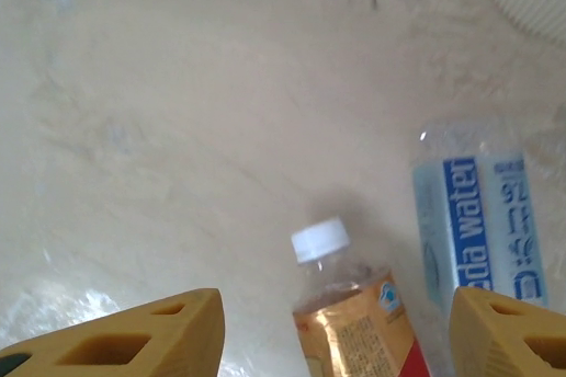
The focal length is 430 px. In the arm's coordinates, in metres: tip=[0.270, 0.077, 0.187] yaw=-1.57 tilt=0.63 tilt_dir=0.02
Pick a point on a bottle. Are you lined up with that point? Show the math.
Bottle: pixel (366, 367)
Spot straight below the gripper: (344, 254)
Offset right in the image: about 0.011 m
Offset up in the image: about -0.049 m
Image right, in the arm's axes = (cos(yaw), sin(yaw)) = (cos(-1.57), sin(-1.57)) = (0.001, -1.000)
Image up, in the arm's axes = (-sin(yaw), cos(yaw)) = (1.000, 0.001)
Move = offset right * image right + offset up * image up = 0.011 * (0.001, -1.000) + (-0.049) * (1.000, 0.001) = (-0.049, -0.011) m
Goal = tip + move = (0.270, 0.077) + (-0.049, -0.011) = (0.221, 0.066) m
Distance to move = sqrt((-0.049)^2 + (-0.011)^2) = 0.050 m
Lined up (within 0.02 m)? 0.050 >= 0.02, so no
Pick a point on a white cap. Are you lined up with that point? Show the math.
White cap: pixel (326, 237)
Spot straight below the gripper: (344, 254)
Offset right in the image: about -0.009 m
Offset up in the image: about 0.011 m
Image right, in the arm's axes = (cos(yaw), sin(yaw)) = (cos(-1.57), sin(-1.57)) = (0.001, -1.000)
Image up, in the arm's axes = (-sin(yaw), cos(yaw)) = (1.000, 0.001)
Move = offset right * image right + offset up * image up = -0.009 * (0.001, -1.000) + 0.011 * (1.000, 0.001) = (0.011, 0.009) m
Goal = tip + move = (0.270, 0.077) + (0.011, 0.009) = (0.281, 0.086) m
Distance to move = sqrt(0.011^2 + 0.009^2) = 0.014 m
Lined up (within 0.02 m)? 0.014 < 0.02, so yes
